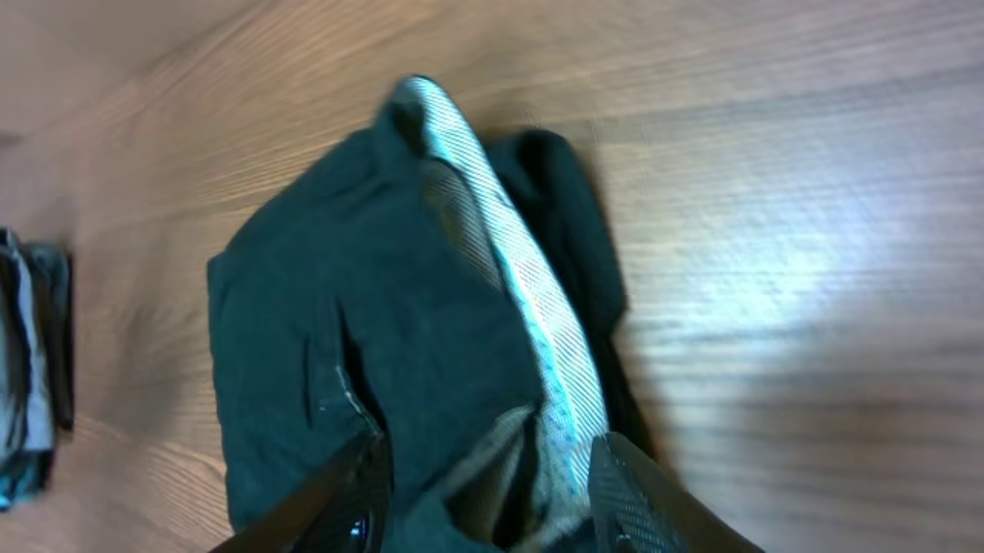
Looking at the image, is the black cloth at <366, 337> situated on the gripper's left or right? left
Along the approach direction, how far is the black cloth at <366, 337> past the fingertips? 13.6 cm
